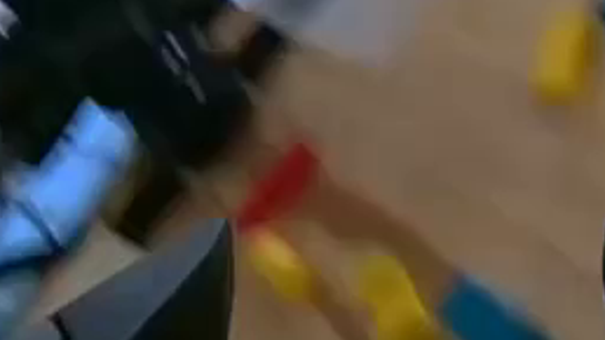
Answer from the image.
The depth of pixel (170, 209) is 0.808 m.
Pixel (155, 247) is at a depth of 0.787 m.
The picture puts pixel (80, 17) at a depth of 0.584 m.
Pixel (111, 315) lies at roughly 0.078 m from the camera.
